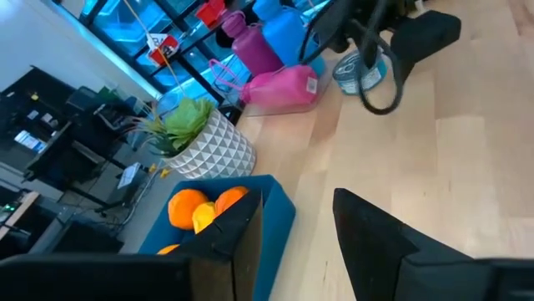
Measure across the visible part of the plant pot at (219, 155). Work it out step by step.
Physical size ≈ 11.4 cm
Opposite edges: (195, 178), (240, 133)
Size in pixels = √((240 - 195)² + (178 - 133)²) = 64 px
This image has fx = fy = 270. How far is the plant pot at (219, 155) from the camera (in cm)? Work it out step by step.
Distance = focal length × physical size / size in pixels = 270 × 11.4 / 64 = 48.1 cm
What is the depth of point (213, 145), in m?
0.450
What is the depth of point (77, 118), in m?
3.376
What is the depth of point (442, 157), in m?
0.316
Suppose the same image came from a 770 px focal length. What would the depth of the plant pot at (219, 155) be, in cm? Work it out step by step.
Distance = focal length × physical size / size in pixels = 770 × 11.4 / 64 = 137.2 cm
